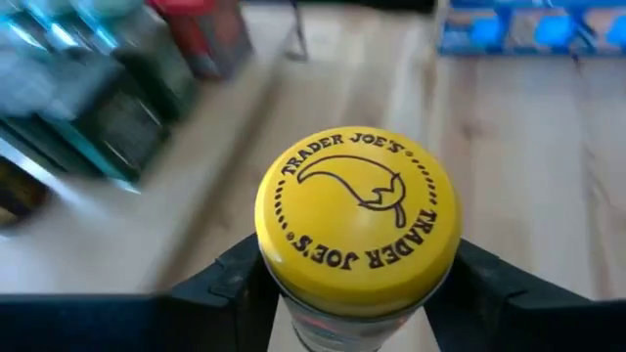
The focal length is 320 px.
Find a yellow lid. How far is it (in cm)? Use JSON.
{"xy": [357, 220], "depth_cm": 6.8}
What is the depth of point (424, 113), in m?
0.325
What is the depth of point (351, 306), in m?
0.063
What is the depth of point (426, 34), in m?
0.406
